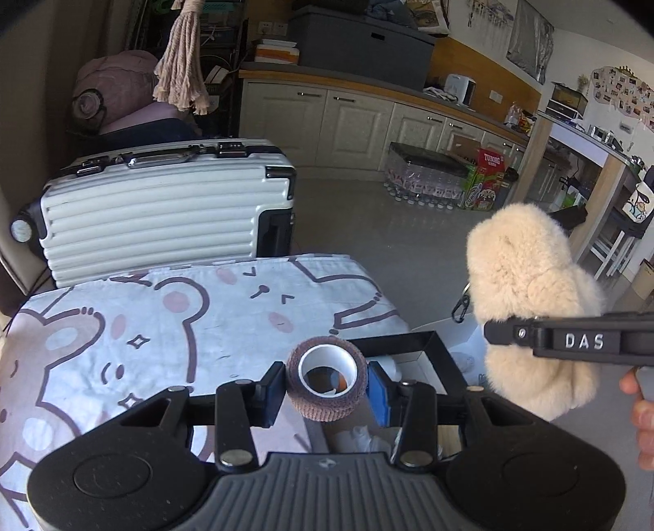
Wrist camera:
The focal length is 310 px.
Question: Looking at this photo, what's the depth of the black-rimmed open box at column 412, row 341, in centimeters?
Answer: 41.3 cm

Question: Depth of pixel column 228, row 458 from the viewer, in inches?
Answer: 2.4 in

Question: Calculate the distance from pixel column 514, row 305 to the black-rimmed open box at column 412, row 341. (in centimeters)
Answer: 26.2 cm

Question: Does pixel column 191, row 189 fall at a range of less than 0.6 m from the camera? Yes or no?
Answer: yes

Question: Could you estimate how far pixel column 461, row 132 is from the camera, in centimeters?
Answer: 142.8 cm

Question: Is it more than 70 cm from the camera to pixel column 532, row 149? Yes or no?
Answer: yes

